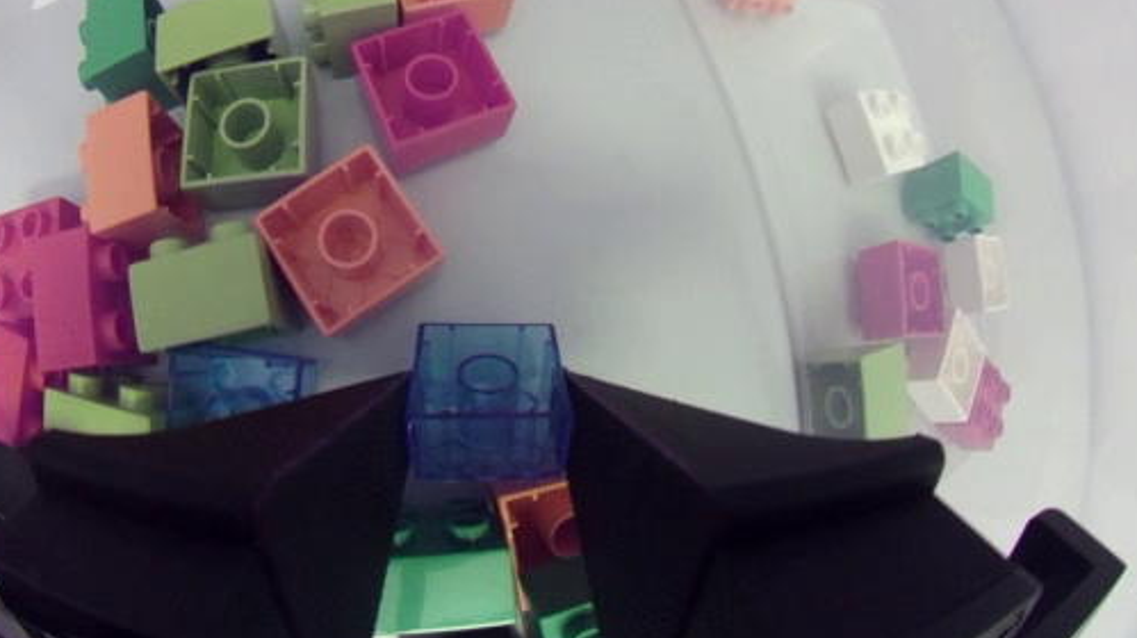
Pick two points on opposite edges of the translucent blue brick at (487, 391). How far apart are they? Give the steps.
Real span: about 3.2 cm
Edge pixels: (487, 326), (487, 479)
Span in the image = 479 - 326 = 153 px
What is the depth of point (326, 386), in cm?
12.2
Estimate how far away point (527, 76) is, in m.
0.148
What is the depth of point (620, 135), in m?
0.149
